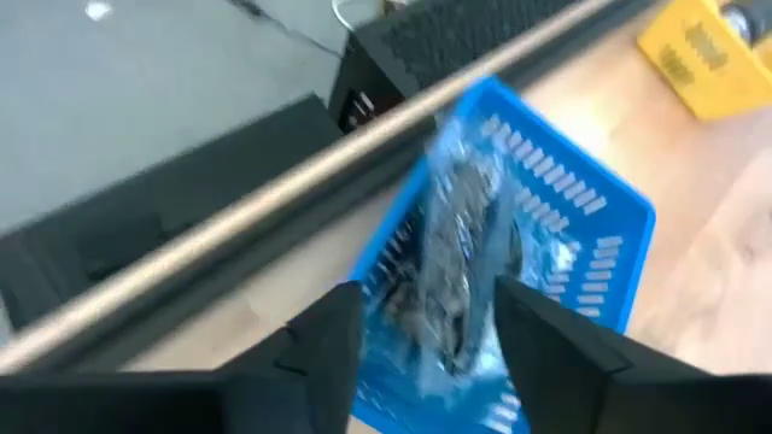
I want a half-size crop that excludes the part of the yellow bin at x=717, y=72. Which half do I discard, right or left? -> right
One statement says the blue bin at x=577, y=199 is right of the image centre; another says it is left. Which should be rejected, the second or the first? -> the second
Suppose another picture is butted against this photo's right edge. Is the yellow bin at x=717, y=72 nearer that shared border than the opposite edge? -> yes
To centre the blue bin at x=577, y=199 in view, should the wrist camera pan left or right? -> right
